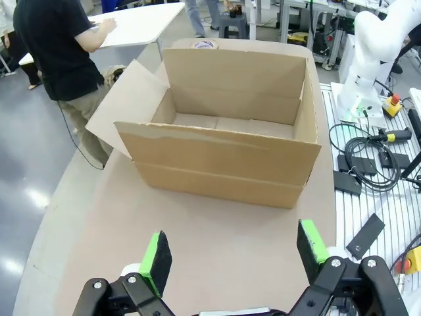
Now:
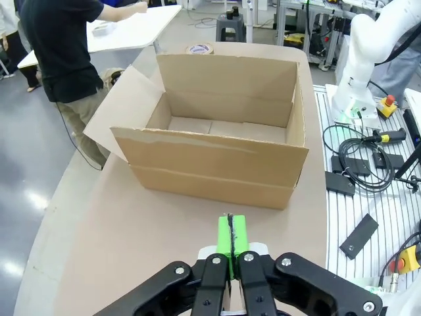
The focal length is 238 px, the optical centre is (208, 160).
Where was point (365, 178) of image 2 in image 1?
[371, 178]
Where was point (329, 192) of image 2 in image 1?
[335, 191]
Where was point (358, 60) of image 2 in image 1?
[365, 58]
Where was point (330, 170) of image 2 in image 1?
[337, 169]
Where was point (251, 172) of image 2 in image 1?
[260, 169]
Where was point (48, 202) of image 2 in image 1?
[49, 200]
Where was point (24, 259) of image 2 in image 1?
[24, 258]
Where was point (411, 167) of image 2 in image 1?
[417, 167]
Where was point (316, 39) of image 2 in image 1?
[319, 38]
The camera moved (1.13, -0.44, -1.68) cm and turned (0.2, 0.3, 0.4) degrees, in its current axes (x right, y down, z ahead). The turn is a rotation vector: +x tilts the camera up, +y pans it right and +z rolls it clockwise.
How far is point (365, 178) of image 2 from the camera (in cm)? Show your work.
In image 1: (371, 178)
Lens distortion: too large to triangulate
Depth by eye ~ 70.2 cm
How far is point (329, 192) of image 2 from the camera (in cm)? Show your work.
In image 1: (335, 191)
Lens distortion: too large to triangulate
Depth by eye ~ 69.3 cm
